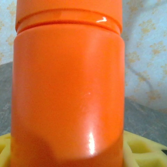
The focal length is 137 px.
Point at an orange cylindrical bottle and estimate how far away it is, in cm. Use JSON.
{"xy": [68, 87], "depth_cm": 5.0}
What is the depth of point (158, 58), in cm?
53.5
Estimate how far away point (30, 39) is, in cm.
5.3
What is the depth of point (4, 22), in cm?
53.1
